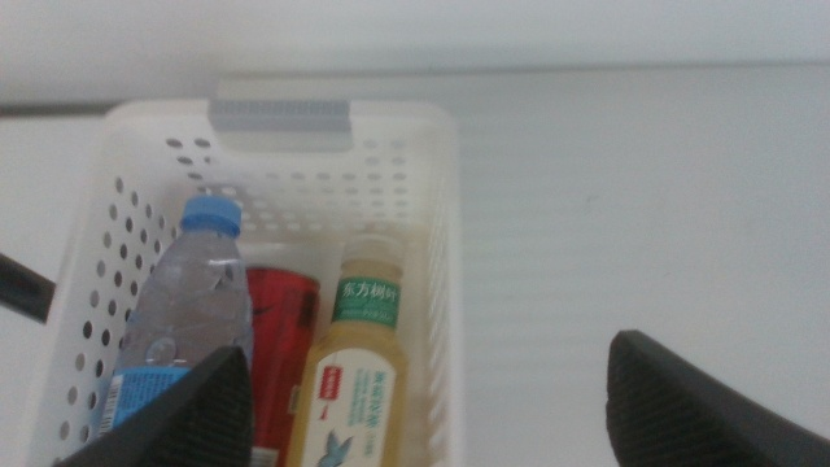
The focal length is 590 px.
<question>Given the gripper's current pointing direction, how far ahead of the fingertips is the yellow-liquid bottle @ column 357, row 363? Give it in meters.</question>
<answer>around 0.164 m</answer>
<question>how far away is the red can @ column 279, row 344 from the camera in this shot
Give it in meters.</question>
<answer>around 0.334 m</answer>
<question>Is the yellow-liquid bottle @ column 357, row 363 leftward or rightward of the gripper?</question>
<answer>left</answer>
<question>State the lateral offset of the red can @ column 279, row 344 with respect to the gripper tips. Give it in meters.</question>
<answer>left 0.081 m</answer>
